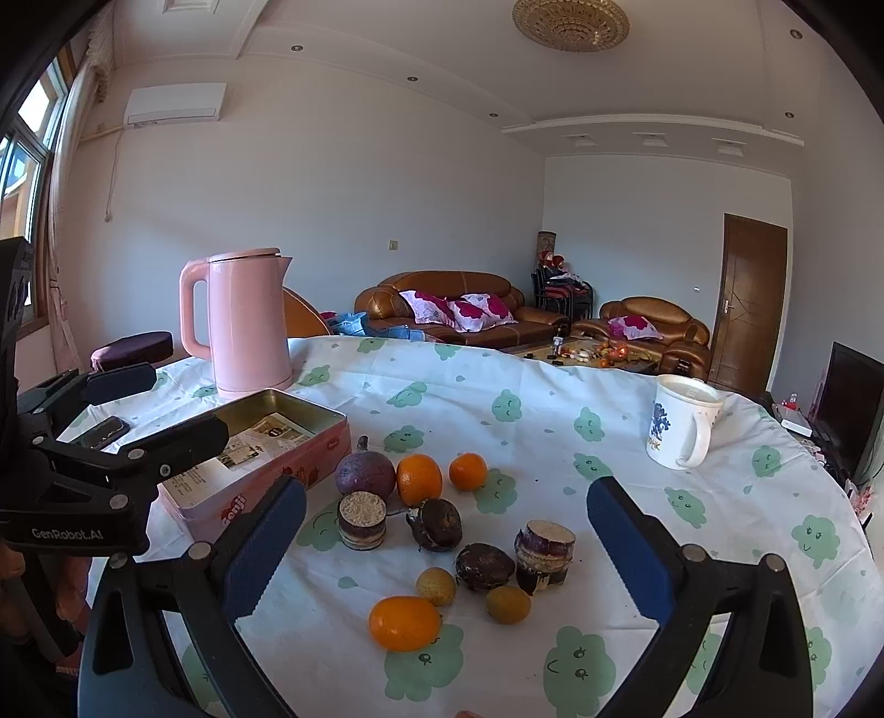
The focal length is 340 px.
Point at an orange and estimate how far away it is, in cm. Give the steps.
Location: (419, 477)
Edges: (397, 486), (440, 470)
Span in the image = √((440 − 397)² + (486 − 470)²) = 46 px
Physical span ≈ 3.8 cm
Depth = focal length × physical span ÷ span in the image = 340 × 3.8 ÷ 46 = 28.1 cm
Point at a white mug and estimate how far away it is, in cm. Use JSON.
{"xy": [689, 405], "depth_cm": 30.5}
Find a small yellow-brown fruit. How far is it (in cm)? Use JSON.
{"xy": [508, 604], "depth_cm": 16.9}
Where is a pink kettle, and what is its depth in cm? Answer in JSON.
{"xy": [247, 350], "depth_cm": 44.7}
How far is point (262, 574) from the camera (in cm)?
7.2
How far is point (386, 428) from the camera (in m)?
0.410
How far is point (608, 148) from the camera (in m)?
3.248
